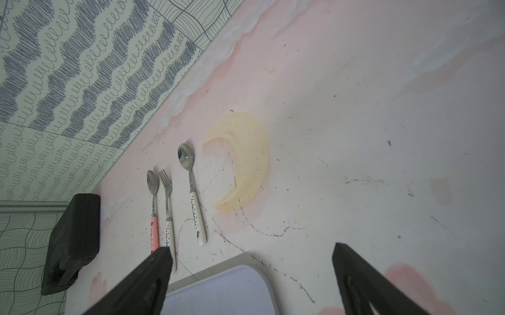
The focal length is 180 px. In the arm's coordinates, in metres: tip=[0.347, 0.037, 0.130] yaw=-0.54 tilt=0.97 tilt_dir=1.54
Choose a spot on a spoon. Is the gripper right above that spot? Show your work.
Spoon: at (185, 152)
Spot straight below the gripper: (316, 239)
Offset right in the picture ≈ -0.224 m
Offset up in the picture ≈ 0.130 m
Picture right, in the arm's axes = (cos(yaw), sin(yaw)) = (cos(-0.54), sin(-0.54)) = (0.858, -0.514)
Picture up, in the arm's axes = (-sin(yaw), cos(yaw)) = (0.514, 0.858)
Move = offset right × picture right + offset up × picture up = -0.224 × (0.858, -0.514) + 0.130 × (0.514, 0.858) = (-0.125, 0.227) m
Target = tip + move = (0.347, 0.037) + (-0.125, 0.227) = (0.222, 0.264) m
Length of the move = √((-0.125)² + 0.227²) = 0.259 m
Lined up (within 0.02 m)? 0.259 ≥ 0.02, so no
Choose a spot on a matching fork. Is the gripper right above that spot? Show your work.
Matching fork: at (167, 184)
Spot straight below the gripper: (316, 239)
Offset right in the picture ≈ -0.296 m
Offset up in the picture ≈ 0.084 m
Picture right, in the arm's axes = (cos(yaw), sin(yaw)) = (cos(-0.54), sin(-0.54)) = (0.858, -0.514)
Picture up, in the arm's axes = (-sin(yaw), cos(yaw)) = (0.514, 0.858)
Move = offset right × picture right + offset up × picture up = -0.296 × (0.858, -0.514) + 0.084 × (0.514, 0.858) = (-0.211, 0.224) m
Target = tip + move = (0.347, 0.037) + (-0.211, 0.224) = (0.136, 0.261) m
Length of the move = √((-0.211)² + 0.224²) = 0.308 m
Lined up (within 0.02 m)? 0.308 ≥ 0.02, so no
